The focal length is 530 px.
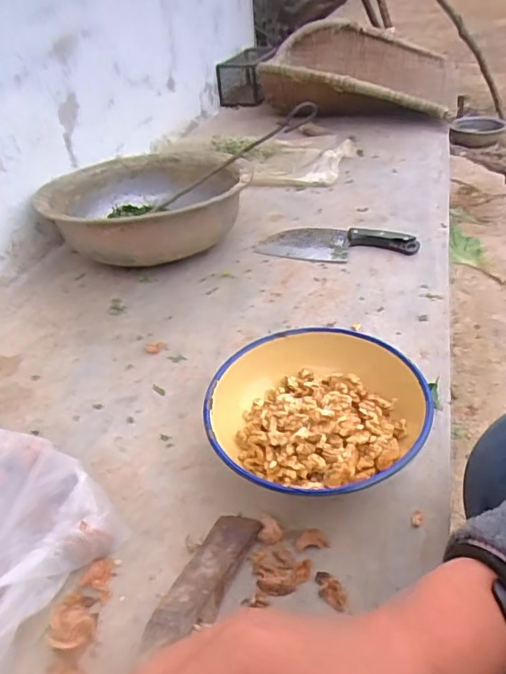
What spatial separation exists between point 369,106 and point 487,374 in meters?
0.682

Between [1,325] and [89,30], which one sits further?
[89,30]

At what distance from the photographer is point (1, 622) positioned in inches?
14.66

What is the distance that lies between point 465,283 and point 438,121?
1.232ft

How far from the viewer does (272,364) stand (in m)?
0.540

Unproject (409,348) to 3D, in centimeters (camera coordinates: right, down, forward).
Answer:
(18.6, 1.3, 63.1)

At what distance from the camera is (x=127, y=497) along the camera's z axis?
495 millimetres

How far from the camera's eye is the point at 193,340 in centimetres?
67.6

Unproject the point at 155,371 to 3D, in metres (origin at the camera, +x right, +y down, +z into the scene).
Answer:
(-0.116, 0.041, 0.634)

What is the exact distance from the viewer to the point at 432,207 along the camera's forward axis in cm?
91.8

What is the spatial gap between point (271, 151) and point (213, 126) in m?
0.361

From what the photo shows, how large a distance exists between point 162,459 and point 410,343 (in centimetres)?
32.1

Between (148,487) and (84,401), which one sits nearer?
(148,487)

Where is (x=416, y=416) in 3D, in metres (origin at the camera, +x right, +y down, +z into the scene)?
(0.152, 0.074, 0.494)

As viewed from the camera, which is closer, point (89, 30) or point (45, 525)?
point (45, 525)

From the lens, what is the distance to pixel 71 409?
1.950 ft

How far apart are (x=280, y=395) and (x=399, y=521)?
15.7 cm

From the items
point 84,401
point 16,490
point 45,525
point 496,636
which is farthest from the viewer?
point 84,401

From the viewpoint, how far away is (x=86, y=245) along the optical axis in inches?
29.41

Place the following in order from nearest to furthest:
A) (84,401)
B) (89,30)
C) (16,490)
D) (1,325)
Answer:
(16,490) → (84,401) → (1,325) → (89,30)

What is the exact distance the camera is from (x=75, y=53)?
882mm

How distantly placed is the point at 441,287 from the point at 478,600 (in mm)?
553

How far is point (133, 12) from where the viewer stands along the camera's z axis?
105.8 cm
